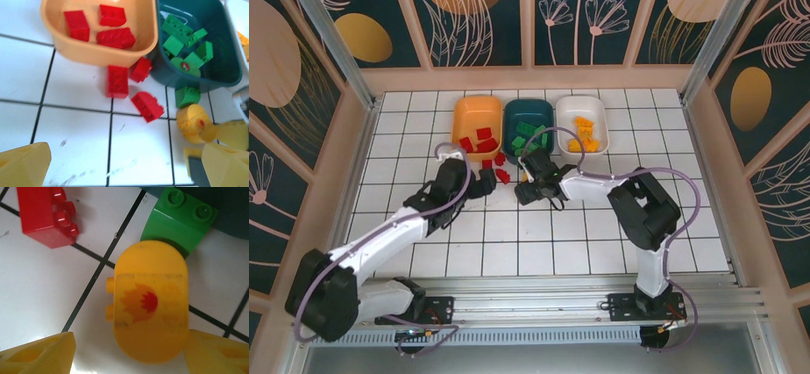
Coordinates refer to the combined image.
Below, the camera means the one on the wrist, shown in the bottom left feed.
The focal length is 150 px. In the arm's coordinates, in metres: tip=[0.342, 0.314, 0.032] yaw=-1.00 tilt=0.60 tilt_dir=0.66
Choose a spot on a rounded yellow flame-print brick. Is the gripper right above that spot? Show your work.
Rounded yellow flame-print brick: pixel (150, 304)
Spot straight below the gripper: (127, 338)
Error right in the image ≈ 0.013 m
Error up in the image ≈ 0.020 m
Image right, in the arm's axes = (cos(yaw), sin(yaw)) = (cos(-1.00), sin(-1.00)) = (0.540, -0.841)
Image up, in the arm's axes = (-sin(yaw), cos(yaw)) = (0.841, 0.540)
Move = error right × image right + error up × image up = 0.013 × (0.540, -0.841) + 0.020 × (0.841, 0.540) = (0.024, 0.000) m
Target = tip + move = (0.342, 0.314) + (0.024, 0.000) = (0.366, 0.314) m
Distance to move = √(0.024² + 0.000²) = 0.024 m
Lined up (within 0.02 m)? 0.024 ≥ 0.02, so no
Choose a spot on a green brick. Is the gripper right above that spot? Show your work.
Green brick: pixel (176, 218)
Spot straight below the gripper: (127, 338)
Error right in the image ≈ 0.029 m
Error up in the image ≈ 0.066 m
Image right, in the arm's axes = (cos(yaw), sin(yaw)) = (cos(-1.00), sin(-1.00)) = (0.540, -0.841)
Image up, in the arm's axes = (-sin(yaw), cos(yaw)) = (0.841, 0.540)
Move = error right × image right + error up × image up = 0.029 × (0.540, -0.841) + 0.066 × (0.841, 0.540) = (0.071, 0.011) m
Target = tip + move = (0.342, 0.314) + (0.071, 0.011) = (0.413, 0.325) m
Distance to move = √(0.071² + 0.011²) = 0.072 m
Lined up (within 0.02 m)? 0.072 ≥ 0.02, so no
